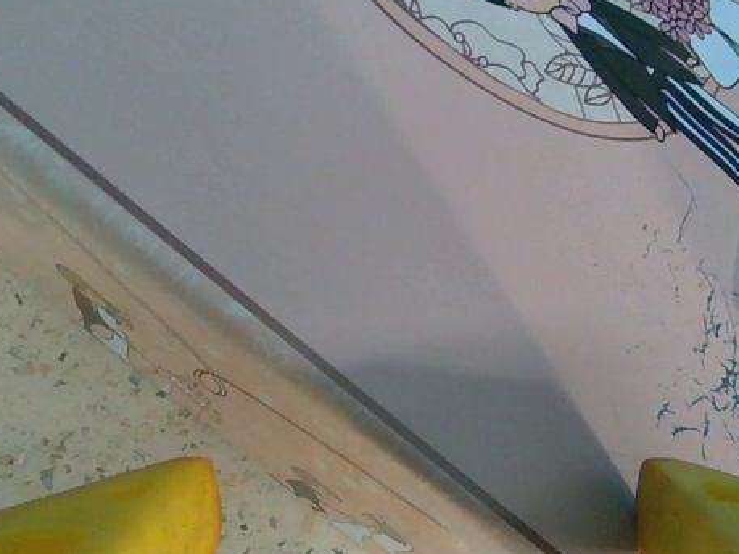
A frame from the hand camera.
what is distance between pixel 430,186 and pixel 514,371
Report lengths in centimeters. Say it as you would aloud. Answer: three centimetres
Find out if pixel 514,371 is farther than 20 centimetres from the camera Answer: no
Determine the distance from pixel 127,126 to pixel 496,316. Report lengths in centimeters. Say it as you would aloud. Answer: six centimetres
